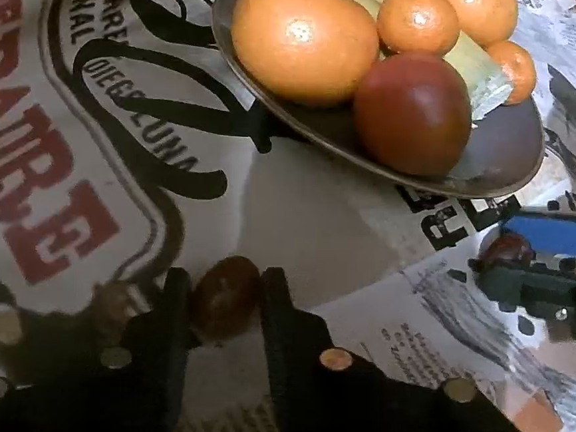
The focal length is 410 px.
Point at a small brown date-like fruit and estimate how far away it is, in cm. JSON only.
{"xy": [225, 295], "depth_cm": 11.7}
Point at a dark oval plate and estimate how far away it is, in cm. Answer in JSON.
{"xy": [506, 146], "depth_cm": 17.6}
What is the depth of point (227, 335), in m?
0.12
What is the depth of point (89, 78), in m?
0.18
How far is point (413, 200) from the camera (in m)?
0.16
